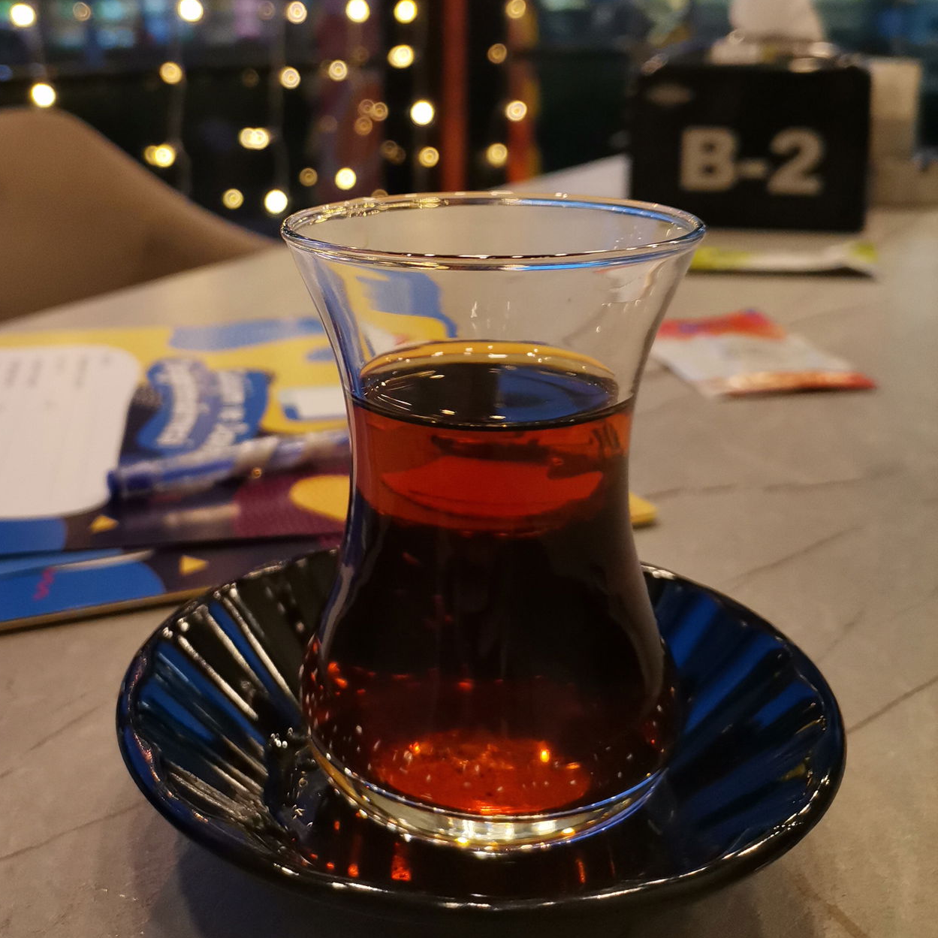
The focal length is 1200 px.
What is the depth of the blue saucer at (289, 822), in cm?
19.4
